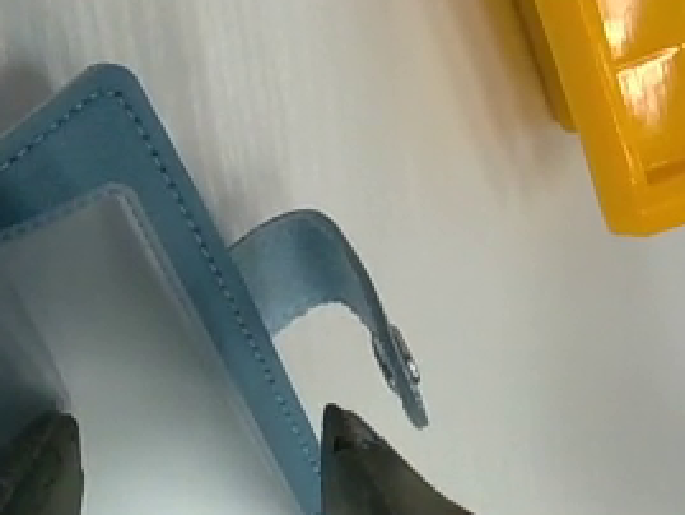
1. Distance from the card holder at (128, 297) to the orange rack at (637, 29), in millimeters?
That's roughly 133 mm.
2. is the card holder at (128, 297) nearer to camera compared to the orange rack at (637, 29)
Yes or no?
yes
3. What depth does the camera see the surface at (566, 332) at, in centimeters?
It's 28.8 cm away.
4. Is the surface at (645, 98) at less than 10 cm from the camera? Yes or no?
no
